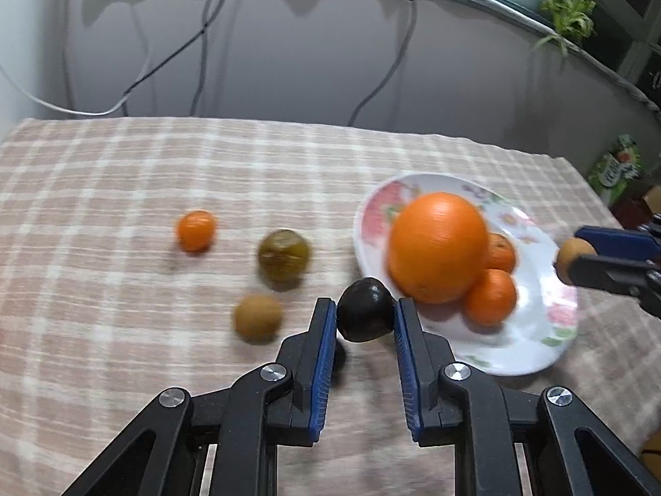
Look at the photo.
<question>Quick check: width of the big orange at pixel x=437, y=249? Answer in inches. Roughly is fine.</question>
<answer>About 2 inches, judging by the image.</answer>
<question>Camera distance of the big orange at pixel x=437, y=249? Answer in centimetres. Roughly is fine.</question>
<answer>About 18 centimetres from the camera.</answer>
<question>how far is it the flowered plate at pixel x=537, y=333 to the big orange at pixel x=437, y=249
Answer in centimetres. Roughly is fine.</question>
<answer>Around 10 centimetres.</answer>
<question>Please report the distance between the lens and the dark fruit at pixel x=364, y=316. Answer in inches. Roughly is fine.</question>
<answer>Estimated at 5 inches.</answer>
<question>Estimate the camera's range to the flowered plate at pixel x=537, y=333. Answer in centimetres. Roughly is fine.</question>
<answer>It's roughly 20 centimetres from the lens.</answer>
